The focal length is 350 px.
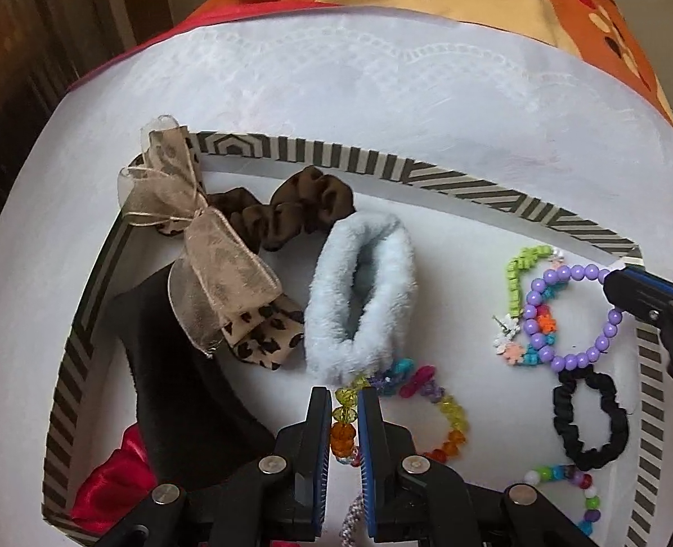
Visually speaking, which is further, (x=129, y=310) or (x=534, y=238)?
(x=534, y=238)

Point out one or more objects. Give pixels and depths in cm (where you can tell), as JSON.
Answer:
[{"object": "multicoloured crystal bead bracelet", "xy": [436, 415]}, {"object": "shallow striped-rim cardboard tray", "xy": [458, 179], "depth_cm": 18.4}, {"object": "lime green bead bracelet", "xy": [516, 270]}, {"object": "brown satin scrunchie", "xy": [284, 207], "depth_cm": 15.9}, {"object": "pale blue fluffy scrunchie", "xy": [363, 297], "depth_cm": 14.1}, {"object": "black fabric scrunchie", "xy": [593, 421], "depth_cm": 15.8}]

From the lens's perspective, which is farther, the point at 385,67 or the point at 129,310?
the point at 385,67

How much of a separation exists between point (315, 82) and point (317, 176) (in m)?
0.102

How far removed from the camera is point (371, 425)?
0.289 ft

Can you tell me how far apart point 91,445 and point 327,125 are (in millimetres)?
234

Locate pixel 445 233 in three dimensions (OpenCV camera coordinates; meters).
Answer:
(0.066, -0.025, 0.203)

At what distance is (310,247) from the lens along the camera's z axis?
19.1 cm

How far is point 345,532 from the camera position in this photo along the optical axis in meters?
0.127

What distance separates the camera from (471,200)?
19.5cm

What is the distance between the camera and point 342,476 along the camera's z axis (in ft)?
0.464

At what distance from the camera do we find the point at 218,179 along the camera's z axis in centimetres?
20.7

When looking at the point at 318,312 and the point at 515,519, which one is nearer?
the point at 515,519

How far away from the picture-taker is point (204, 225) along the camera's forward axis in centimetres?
14.0

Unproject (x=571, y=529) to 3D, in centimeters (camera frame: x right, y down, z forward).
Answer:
(4.7, 4.9, 4.2)

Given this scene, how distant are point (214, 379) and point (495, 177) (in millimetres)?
213

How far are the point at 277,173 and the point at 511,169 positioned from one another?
0.161 meters

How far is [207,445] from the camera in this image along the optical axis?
116mm
